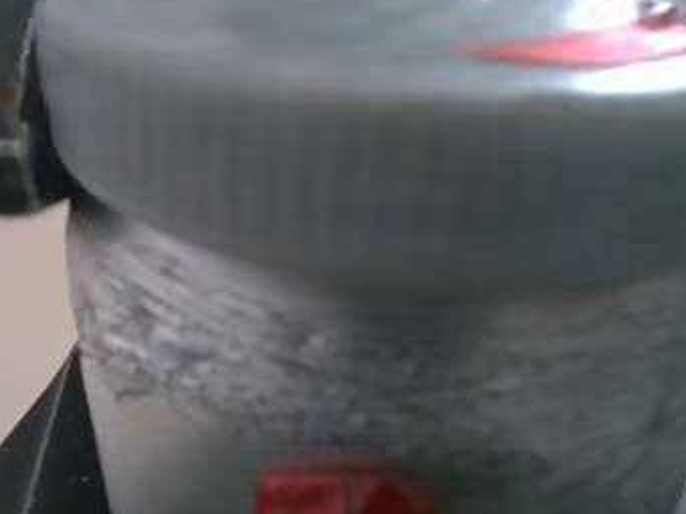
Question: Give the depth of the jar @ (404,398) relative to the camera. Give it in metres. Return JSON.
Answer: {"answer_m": 0.060}

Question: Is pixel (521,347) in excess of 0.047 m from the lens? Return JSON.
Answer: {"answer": true}

